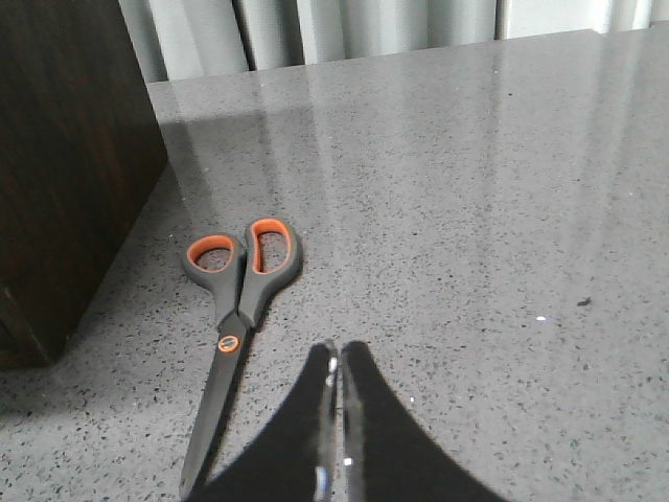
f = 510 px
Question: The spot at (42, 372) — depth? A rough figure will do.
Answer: In this image, the depth of the spot at (42, 372) is roughly 277 millimetres.

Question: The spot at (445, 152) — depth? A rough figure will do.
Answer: In this image, the depth of the spot at (445, 152) is roughly 440 millimetres.

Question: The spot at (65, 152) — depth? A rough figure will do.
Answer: In this image, the depth of the spot at (65, 152) is roughly 302 millimetres.

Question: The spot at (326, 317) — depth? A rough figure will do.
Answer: In this image, the depth of the spot at (326, 317) is roughly 289 millimetres.

